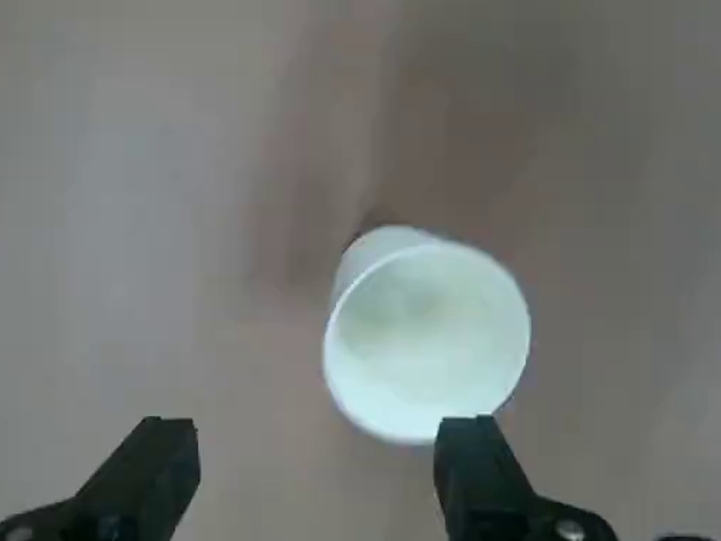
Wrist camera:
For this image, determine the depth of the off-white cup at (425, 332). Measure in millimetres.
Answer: 279 millimetres
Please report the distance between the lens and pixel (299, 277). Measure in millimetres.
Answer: 279 millimetres
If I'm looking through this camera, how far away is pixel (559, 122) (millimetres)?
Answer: 273 millimetres
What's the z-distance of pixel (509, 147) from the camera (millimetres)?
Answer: 273 millimetres
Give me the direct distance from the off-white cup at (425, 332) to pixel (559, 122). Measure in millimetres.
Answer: 123 millimetres
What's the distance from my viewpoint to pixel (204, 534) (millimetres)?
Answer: 313 millimetres
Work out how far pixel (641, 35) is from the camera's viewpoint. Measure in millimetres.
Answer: 266 millimetres
